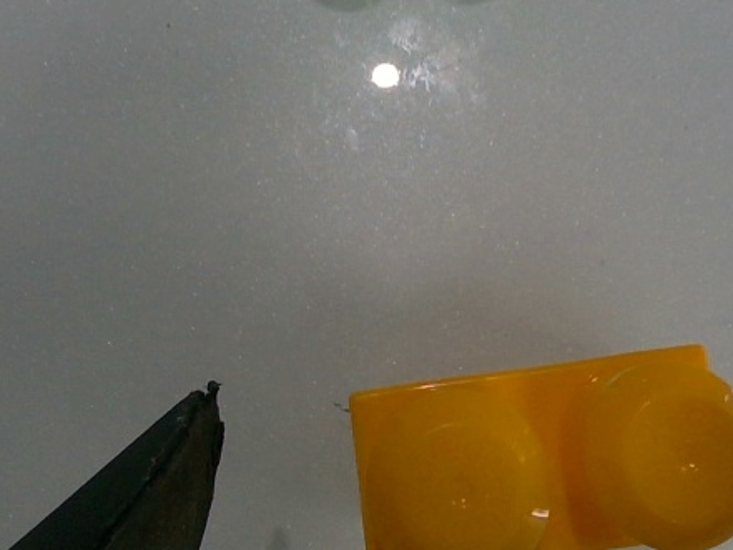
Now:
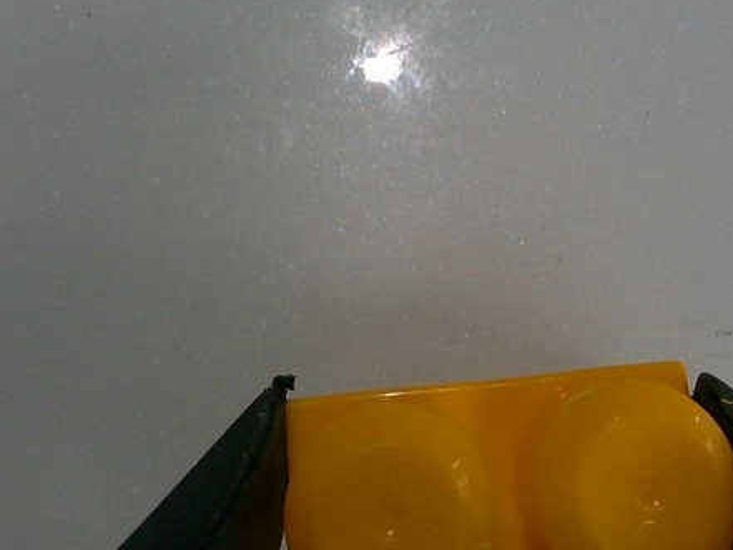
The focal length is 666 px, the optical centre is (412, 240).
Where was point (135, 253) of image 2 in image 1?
[204, 244]
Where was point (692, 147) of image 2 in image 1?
[727, 162]
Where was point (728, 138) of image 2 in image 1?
out of view
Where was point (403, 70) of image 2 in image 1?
[458, 83]
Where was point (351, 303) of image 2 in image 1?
[403, 298]
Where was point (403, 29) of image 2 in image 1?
[459, 45]
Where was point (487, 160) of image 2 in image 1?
[533, 169]
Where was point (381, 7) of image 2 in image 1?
[439, 24]
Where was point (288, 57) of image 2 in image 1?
[349, 67]
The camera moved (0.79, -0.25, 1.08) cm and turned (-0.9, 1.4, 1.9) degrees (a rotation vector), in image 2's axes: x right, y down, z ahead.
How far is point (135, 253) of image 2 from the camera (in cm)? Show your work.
Match in image 1: (204, 244)
Lens distortion: small
With the camera's turn undone = (204, 244) rotated by (0.9, -1.4, -1.9) degrees = (186, 241)
Parallax in x = 186 - 135 = 51 px
Pixels from centre = 186 - 412 = -226 px
Depth = (focal length × move right - pixels from centre × move ahead) / parallax = (666 × 0.79 - (-226) × 1.08) / 51 = (526.14 - (-244.08)) / 51 = 770.22 / 51 = 15.1 cm
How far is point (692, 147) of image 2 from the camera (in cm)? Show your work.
Match in image 1: (727, 162)
Lens distortion: small
With the camera's turn undone = (727, 162) rotated by (0.9, -1.4, -1.9) degrees = (705, 142)
Parallax in x = 705 - 692 = 13 px
Pixels from centre = 705 - 412 = 293 px
Depth = (focal length × move right - pixels from centre × move ahead) / parallax = (666 × 0.79 - 293 × 1.08) / 13 = (526.14 - 316.44) / 13 = 209.7 / 13 = 16.1 cm
